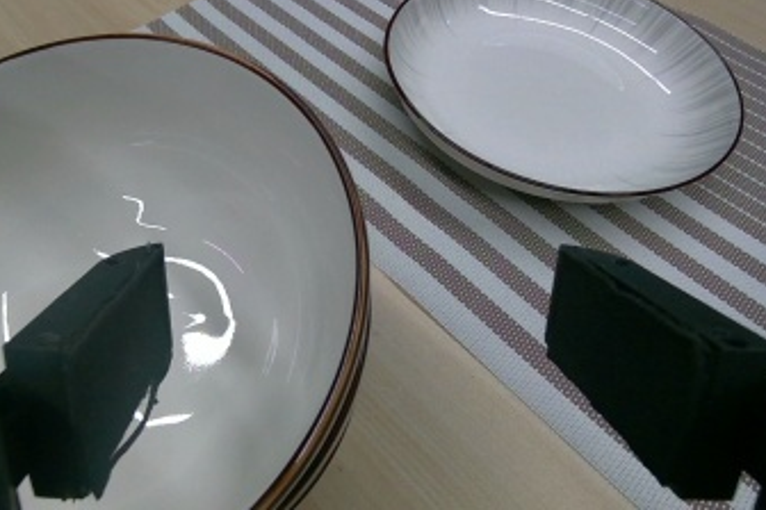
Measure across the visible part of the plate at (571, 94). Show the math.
Physical size ≈ 17.7 cm
Opposite edges: (385, 49), (739, 120)
Size in pixels = √((739 - 385)² + (120 - 49)²) = 361 px
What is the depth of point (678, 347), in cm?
6.4
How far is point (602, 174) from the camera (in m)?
0.250
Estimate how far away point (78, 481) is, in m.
0.063
